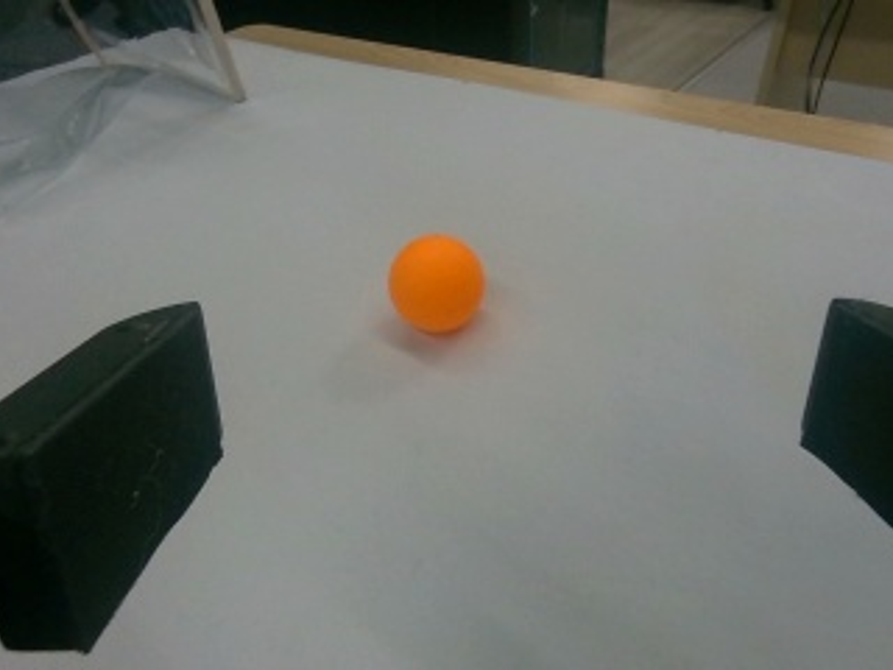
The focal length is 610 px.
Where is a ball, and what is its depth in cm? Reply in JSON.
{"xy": [436, 280], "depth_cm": 24.0}
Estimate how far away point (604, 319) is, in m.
0.26
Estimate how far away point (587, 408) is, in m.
0.22
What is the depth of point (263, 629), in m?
0.17
